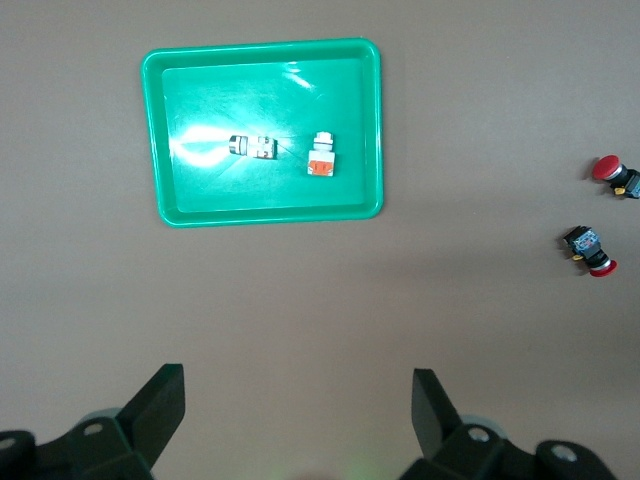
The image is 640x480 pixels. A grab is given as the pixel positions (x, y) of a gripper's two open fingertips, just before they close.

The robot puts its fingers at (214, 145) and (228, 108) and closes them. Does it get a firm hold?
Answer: No

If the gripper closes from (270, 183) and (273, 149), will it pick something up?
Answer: No

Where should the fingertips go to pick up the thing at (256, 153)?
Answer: [[252, 164], [255, 129]]

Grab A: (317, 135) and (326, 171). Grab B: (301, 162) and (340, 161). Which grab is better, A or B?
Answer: B

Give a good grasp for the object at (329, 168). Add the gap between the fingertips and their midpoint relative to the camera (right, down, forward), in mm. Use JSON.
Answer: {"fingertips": [[303, 153], [340, 154]], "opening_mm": 54, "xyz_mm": [-2, -134, 577]}

